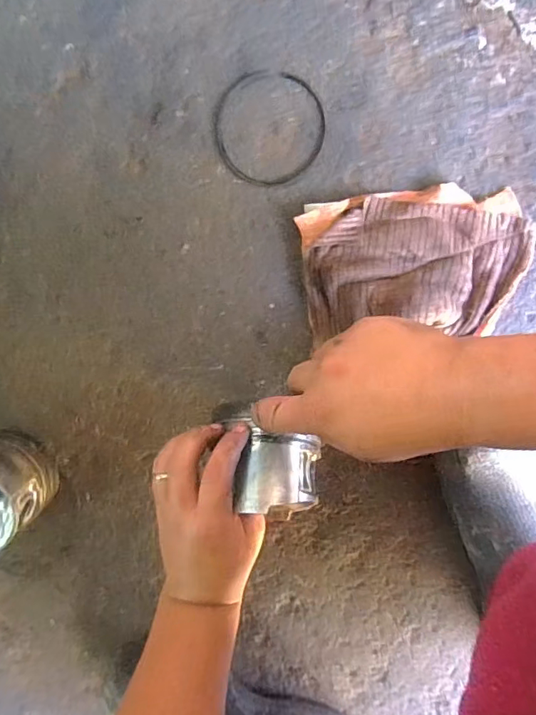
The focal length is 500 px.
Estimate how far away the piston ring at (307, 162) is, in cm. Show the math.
Endpoints: (264, 68), (264, 188)
Physical size ≈ 10.6 cm
Size in pixels = 188 - 68 = 120 px
Distance from the camera = focal length × physical size / size in pixels = 500 × 10.6 / 120 = 44.2 cm
